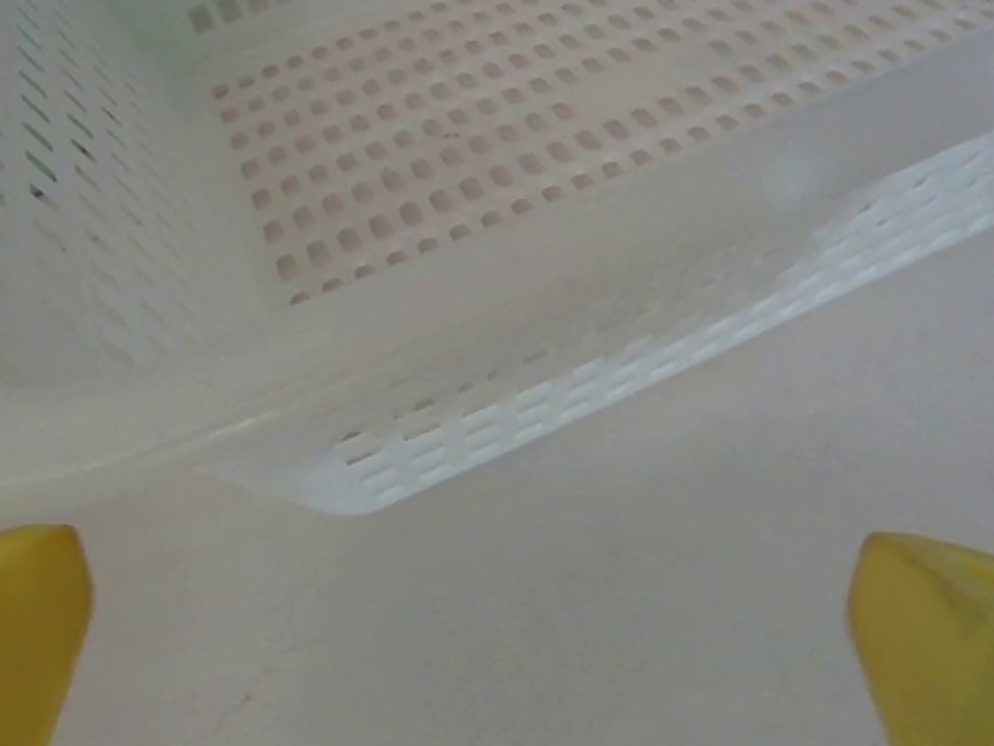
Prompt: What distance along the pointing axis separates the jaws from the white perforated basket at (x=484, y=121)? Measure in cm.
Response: 17.7cm

